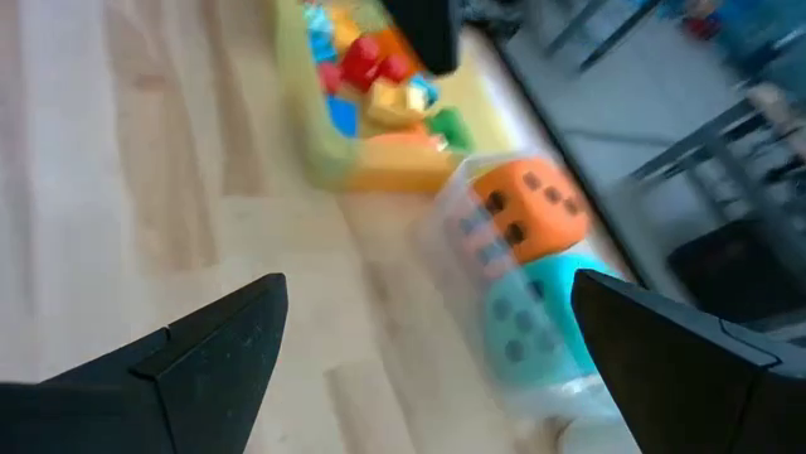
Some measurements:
Looking at the picture, what's the actual width of the red two-stud block located at (362, 56)? Answer: ~3.3 cm.
